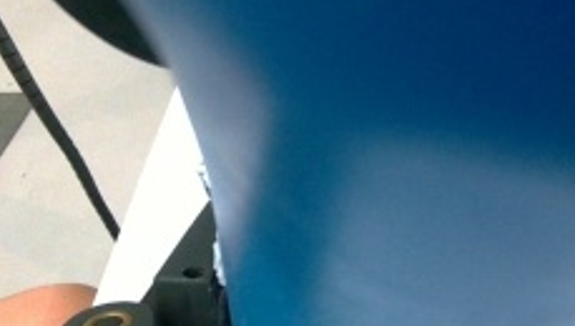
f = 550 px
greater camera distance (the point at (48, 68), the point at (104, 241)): the point at (48, 68)
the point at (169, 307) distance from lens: 0.079 m
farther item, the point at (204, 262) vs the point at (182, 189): the point at (182, 189)
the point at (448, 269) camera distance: 0.047 m
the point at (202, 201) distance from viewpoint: 0.354 m
